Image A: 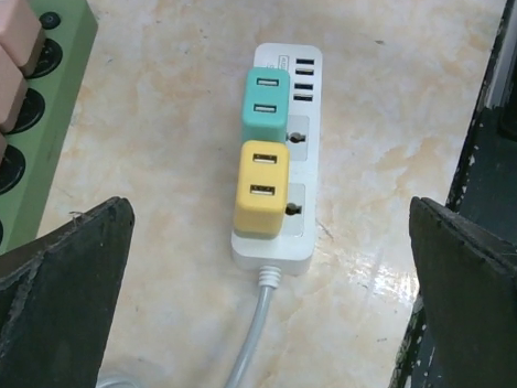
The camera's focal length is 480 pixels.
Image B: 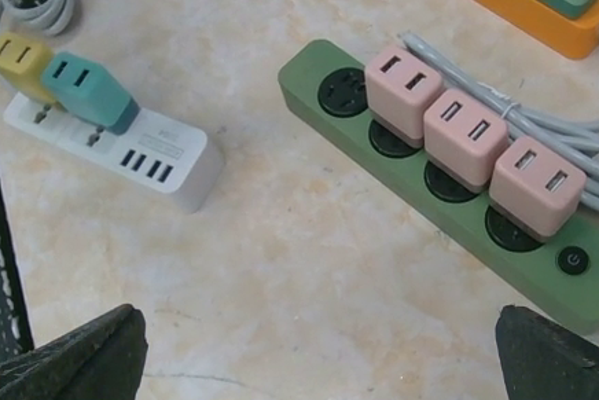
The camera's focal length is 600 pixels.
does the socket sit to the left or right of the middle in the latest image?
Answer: right
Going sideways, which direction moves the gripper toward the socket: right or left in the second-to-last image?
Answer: left
